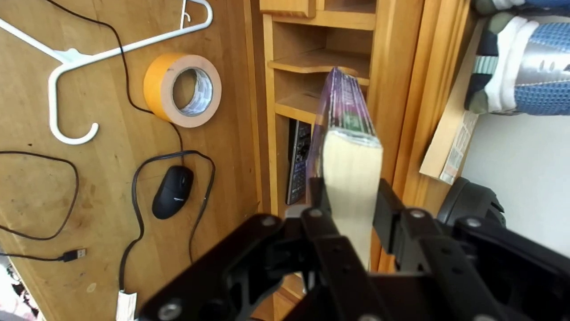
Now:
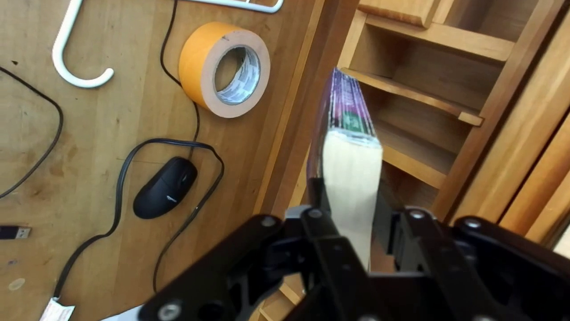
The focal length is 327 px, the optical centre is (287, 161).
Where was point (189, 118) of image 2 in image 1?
[171, 134]
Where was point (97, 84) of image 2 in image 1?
[90, 137]
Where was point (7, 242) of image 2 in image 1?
[74, 261]
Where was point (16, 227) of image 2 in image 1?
[75, 250]
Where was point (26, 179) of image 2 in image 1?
[69, 217]
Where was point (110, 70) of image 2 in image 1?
[95, 124]
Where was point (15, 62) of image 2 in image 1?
[30, 144]
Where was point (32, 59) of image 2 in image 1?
[40, 138]
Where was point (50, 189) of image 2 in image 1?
[88, 218]
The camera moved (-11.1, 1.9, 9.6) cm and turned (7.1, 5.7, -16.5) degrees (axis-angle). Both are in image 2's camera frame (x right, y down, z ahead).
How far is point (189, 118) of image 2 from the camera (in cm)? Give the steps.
Same point in image 1: (171, 134)
Lens distortion: small
With the camera's turn undone = (171, 134) rotated by (-7.1, -5.7, 16.5) degrees = (142, 136)
Parallax in x = 142 - 189 = -47 px
Pixels from centre = 142 - 287 = -145 px
Depth = (focal length · move right - pixels from centre · move ahead) / parallax = (327 · (-11.1) - (-145) · 9.6) / (-47) = (-3629.7 - (-1392)) / (-47) = -2237.7 / (-47) = 47.6 cm
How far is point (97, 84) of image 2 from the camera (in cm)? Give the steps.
Same point in image 1: (90, 137)
Lens distortion: small
With the camera's turn undone = (90, 137) rotated by (-7.1, -5.7, 16.5) degrees = (56, 114)
Parallax in x = 56 - 97 = -41 px
Pixels from centre = 56 - 287 = -231 px
Depth = (focal length · move right - pixels from centre · move ahead) / parallax = (327 · (-11.1) - (-231) · 9.6) / (-41) = (-3629.7 - (-2217.6)) / (-41) = -1412.1 / (-41) = 34.4 cm
